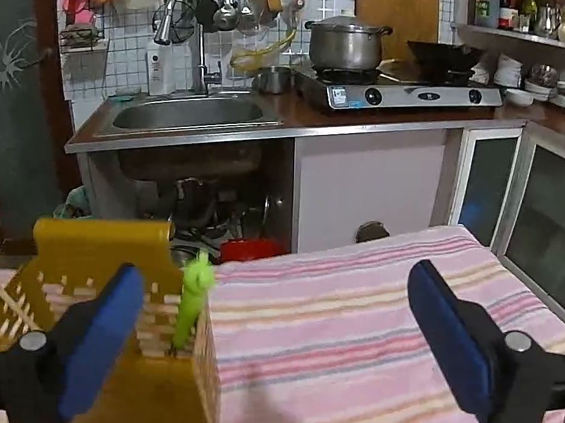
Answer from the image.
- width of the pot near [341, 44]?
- 235 millimetres.
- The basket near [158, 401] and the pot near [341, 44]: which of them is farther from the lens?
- The pot.
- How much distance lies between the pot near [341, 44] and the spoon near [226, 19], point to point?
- 422 millimetres.
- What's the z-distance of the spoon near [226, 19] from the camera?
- 1256 millimetres.
